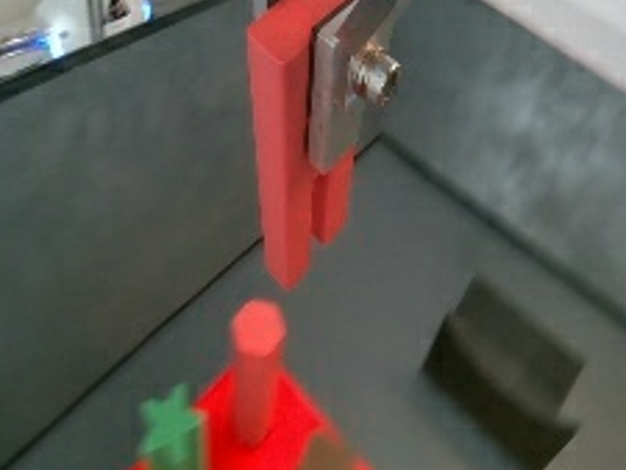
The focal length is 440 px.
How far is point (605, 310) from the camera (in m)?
0.518
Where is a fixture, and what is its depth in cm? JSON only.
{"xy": [507, 365], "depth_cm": 45.4}
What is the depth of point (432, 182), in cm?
62.5
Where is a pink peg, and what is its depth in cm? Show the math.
Pixel: (260, 374)
Edges: (258, 301), (258, 440)
Apparent size = 440 - 301 = 139 px
Physical size: about 9.5 cm
Depth = focal length * physical size / apparent size = 440 * 9.5 / 139 = 30.1 cm
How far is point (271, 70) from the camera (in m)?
0.116
